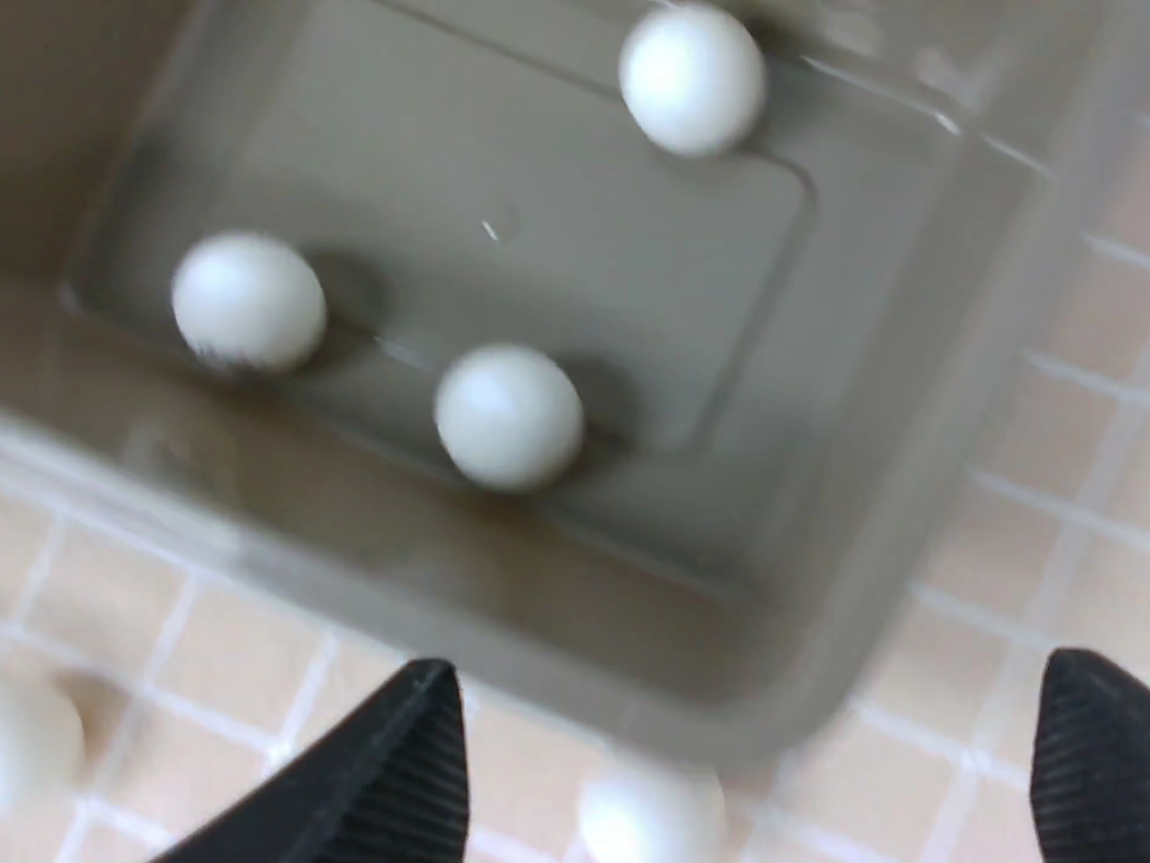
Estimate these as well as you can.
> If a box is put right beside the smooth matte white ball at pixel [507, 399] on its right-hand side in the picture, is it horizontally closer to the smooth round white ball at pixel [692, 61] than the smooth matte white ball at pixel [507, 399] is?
yes
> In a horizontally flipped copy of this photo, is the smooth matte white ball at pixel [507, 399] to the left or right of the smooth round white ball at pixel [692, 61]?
right
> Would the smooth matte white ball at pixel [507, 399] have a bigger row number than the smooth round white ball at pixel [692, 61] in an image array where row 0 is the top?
yes
